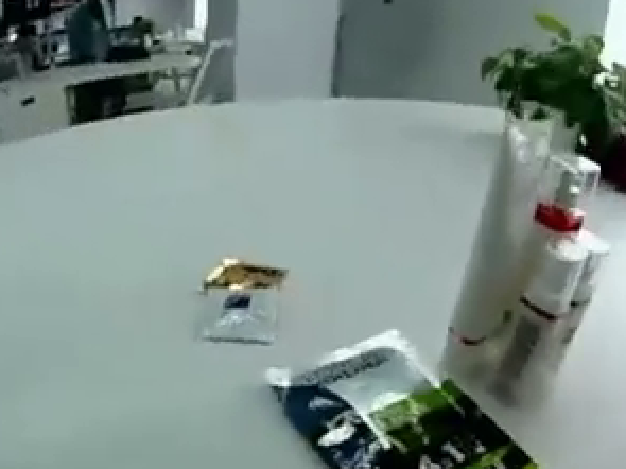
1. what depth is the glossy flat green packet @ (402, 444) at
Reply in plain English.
Estimated at 24.9 cm.
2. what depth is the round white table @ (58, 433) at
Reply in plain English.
Estimated at 23.8 cm.
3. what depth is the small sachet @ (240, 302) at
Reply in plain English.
Estimated at 37.6 cm.
